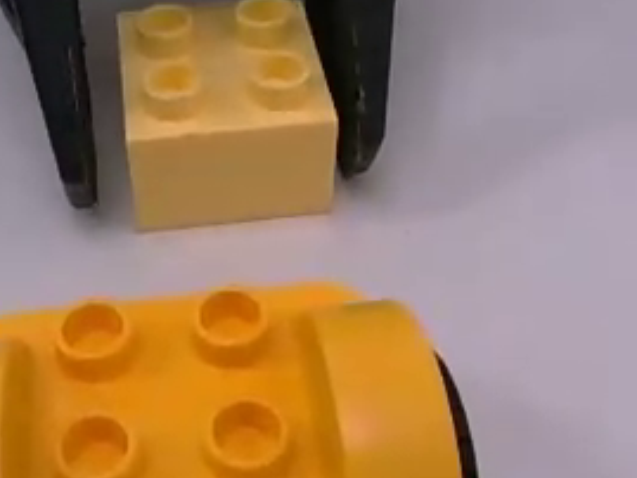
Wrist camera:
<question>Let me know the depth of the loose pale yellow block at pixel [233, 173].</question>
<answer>6 inches</answer>
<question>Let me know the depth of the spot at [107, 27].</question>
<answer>8 inches</answer>
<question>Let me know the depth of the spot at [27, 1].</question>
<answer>5 inches</answer>
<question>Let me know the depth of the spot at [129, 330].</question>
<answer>4 inches</answer>
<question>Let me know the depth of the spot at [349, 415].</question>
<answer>4 inches</answer>
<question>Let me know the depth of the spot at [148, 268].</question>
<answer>6 inches</answer>
